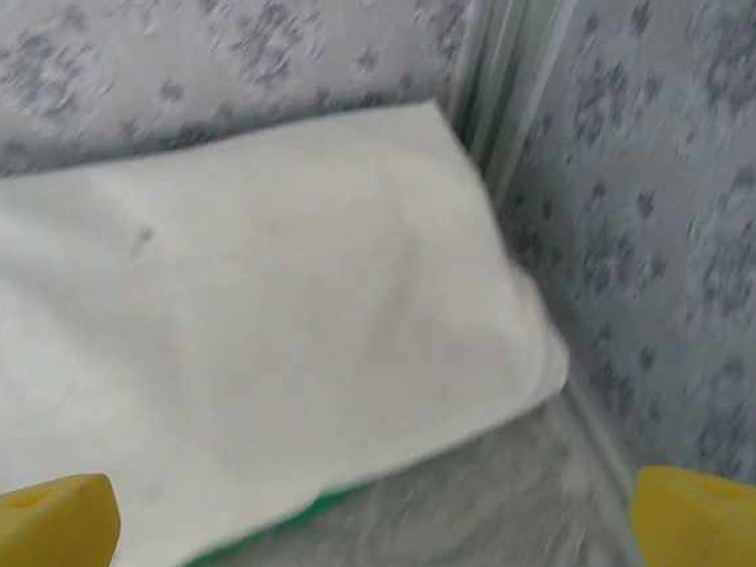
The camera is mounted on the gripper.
The sideways correction needed to align the end effector with the metal corner post at pixel (x=507, y=73) is 3.3 inches to the right.
The white shirt at pixel (x=234, y=326) lies to the gripper's left.
The metal corner post at pixel (x=507, y=73) lies ahead of the gripper tips, along the gripper axis, by 10.8 inches.
For the fingertips to be even with the white shirt at pixel (x=234, y=326), the arm must advance 5.5 inches.
